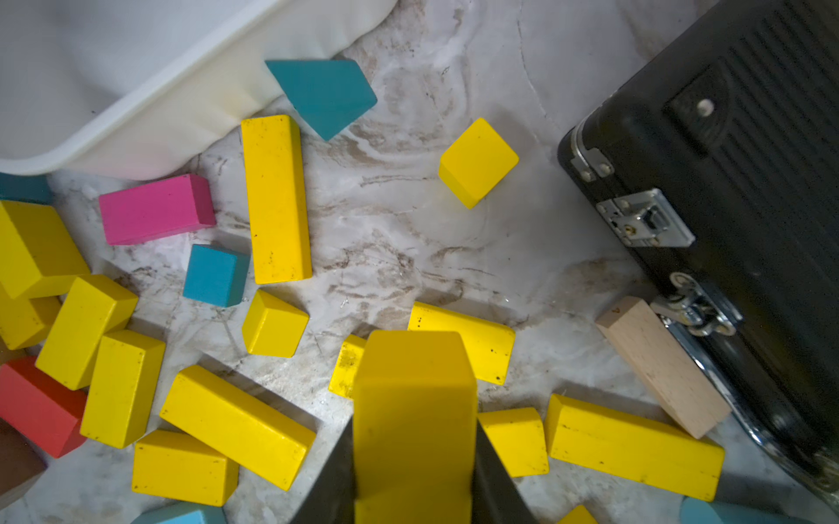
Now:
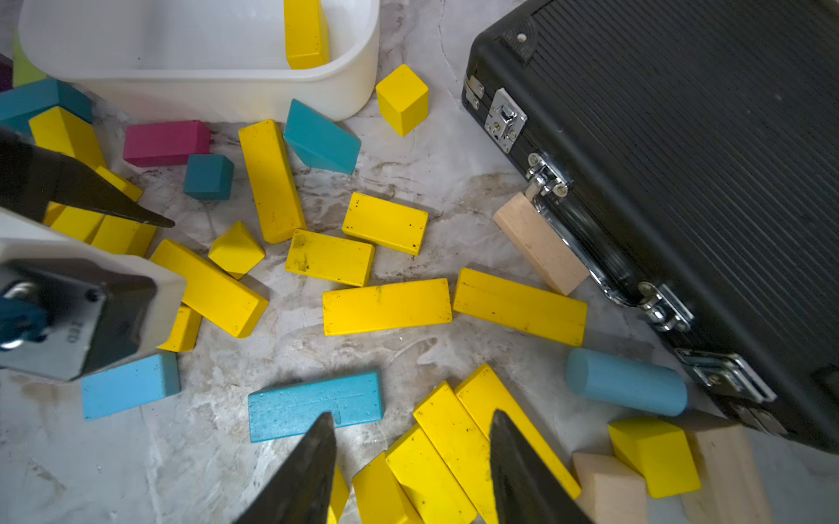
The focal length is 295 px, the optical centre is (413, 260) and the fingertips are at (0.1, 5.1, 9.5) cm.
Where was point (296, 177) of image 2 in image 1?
[330, 273]
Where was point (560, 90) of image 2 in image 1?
[763, 200]
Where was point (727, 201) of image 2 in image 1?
out of view
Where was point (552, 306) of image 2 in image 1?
[679, 454]
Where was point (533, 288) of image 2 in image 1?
[652, 428]
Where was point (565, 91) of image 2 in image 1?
[771, 204]
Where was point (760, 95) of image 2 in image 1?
out of view
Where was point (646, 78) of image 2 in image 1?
out of view
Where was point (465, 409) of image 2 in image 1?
out of view
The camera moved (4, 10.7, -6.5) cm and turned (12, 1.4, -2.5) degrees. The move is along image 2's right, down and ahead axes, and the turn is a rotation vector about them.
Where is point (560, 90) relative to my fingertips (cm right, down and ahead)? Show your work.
In image 1: (763, 200)
Lens distortion: small
With the camera's turn undone = (763, 200) rotated by (-12, -1.4, 2.5) degrees = (742, 278)
Shift in y = 278 - 90 = 188 px
Pixels from centre = 278 - 260 = 18 px
Depth = (focal length * move down - pixels from centre * move ahead) / shift = (295 * 10.7 - 18 * (-6.5)) / 188 = (3156.5 - (-117)) / 188 = 3273.5 / 188 = 17.4 cm
Right of the camera ~ 8.8 cm
Down from the camera ~ -9.4 cm
Offset = (right, down, depth) - fingertips = (8.8, -9.4, 17.4) - (0.1, 5.1, 9.5) = (8.7, -14.5, 7.9) cm
Would the fingertips close on that exact spot? no
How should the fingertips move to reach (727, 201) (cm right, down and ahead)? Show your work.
In image 1: out of view, so can't triangulate
Estimated depth ~ 16.7 cm
Right of the camera ~ 17.9 cm
Down from the camera ~ -3.1 cm
Offset = (right, down, depth) - fingertips = (17.9, -3.1, 16.7) - (0.1, 5.1, 9.5) = (17.8, -8.2, 7.2) cm
Would the fingertips close on that exact spot? no
